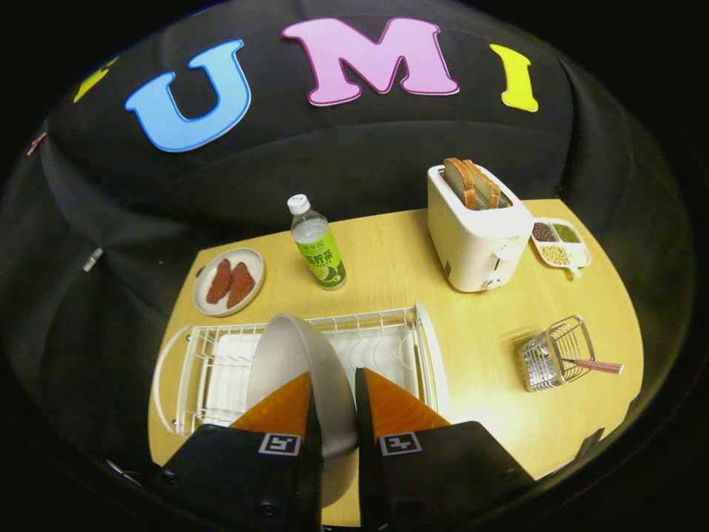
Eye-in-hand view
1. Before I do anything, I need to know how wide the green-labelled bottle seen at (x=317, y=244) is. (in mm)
60 millimeters.
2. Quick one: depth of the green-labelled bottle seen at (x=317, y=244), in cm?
36.4 centimeters.
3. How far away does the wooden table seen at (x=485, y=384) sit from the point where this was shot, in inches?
11.5 inches.
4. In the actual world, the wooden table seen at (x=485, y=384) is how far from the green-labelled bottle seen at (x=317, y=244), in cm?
36.5 centimeters.
